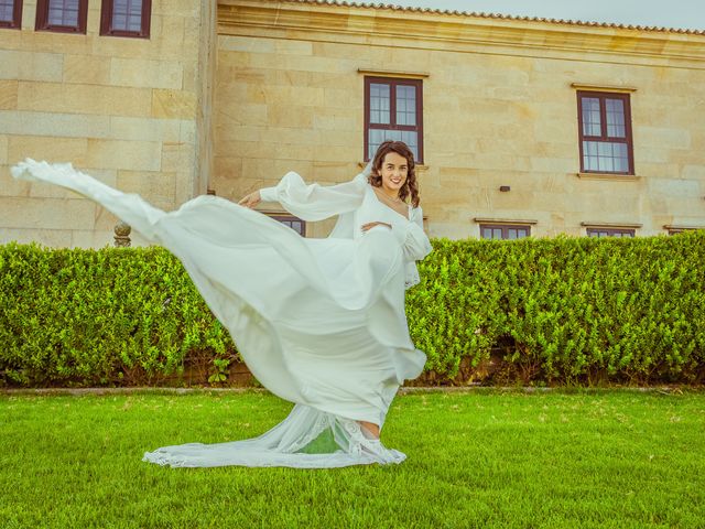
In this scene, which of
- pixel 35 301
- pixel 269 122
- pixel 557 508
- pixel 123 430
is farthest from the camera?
pixel 269 122

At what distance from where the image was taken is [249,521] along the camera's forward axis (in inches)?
124

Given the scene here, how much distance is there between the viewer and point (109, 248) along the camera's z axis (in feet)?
29.7

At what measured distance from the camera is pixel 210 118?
47.2 ft

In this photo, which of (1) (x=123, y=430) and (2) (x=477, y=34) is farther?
(2) (x=477, y=34)

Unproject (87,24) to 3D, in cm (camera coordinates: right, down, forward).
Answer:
(-504, -456, 1236)

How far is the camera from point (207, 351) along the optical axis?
9023 millimetres

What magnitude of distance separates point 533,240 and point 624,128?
883 centimetres

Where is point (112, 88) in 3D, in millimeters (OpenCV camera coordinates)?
(-4500, -3300, 12203)

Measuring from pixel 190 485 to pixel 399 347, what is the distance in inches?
67.6

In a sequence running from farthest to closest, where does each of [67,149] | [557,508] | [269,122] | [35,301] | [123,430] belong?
[269,122] → [67,149] → [35,301] → [123,430] → [557,508]

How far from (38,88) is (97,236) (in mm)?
3026

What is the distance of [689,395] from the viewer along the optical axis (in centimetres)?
859

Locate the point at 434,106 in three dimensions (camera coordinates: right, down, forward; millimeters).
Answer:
(1977, -3807, 15648)

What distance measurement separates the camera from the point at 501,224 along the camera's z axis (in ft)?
51.4

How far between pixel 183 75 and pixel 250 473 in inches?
391

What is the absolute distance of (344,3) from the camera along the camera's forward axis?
14969 mm

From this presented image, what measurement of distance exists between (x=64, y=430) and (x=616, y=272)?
738cm

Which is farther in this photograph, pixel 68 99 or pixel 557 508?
pixel 68 99

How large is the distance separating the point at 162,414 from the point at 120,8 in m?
9.21

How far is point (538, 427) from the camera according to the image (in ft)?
19.4

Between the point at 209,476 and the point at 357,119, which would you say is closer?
the point at 209,476

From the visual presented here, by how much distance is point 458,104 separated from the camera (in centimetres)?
1577
